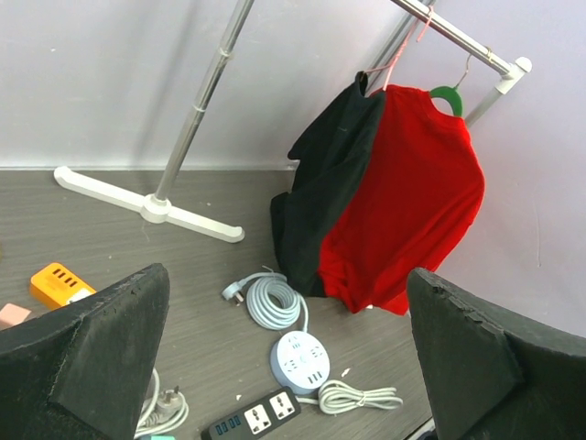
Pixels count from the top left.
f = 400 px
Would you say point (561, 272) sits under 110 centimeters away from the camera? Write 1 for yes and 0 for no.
1
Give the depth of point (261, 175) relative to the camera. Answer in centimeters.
105.1 centimeters
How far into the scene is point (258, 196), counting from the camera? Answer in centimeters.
98.9 centimeters
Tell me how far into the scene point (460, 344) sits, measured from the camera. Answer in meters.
0.099 meters
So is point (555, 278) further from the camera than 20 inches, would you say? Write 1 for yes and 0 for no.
1
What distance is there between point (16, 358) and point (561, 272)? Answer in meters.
0.902 meters
